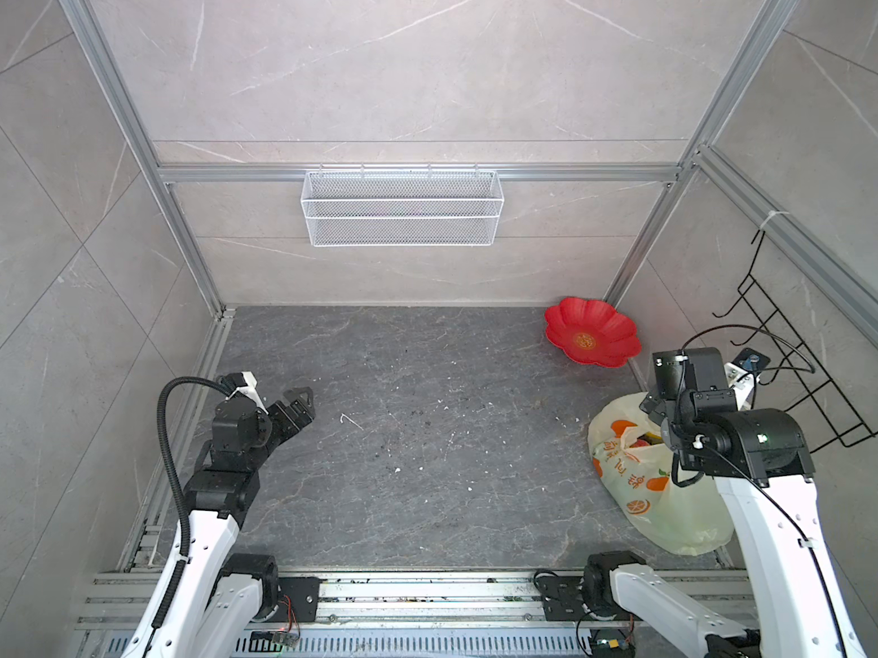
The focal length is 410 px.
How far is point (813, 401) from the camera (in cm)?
64.9
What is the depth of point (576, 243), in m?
1.107
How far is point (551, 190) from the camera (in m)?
0.995
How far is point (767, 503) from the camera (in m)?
0.381
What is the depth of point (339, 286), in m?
1.215
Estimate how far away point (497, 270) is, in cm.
117.0
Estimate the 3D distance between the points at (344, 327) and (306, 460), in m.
0.401
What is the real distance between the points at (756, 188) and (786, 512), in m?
0.667
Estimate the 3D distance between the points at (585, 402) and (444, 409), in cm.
35.7
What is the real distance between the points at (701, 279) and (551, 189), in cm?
39.2
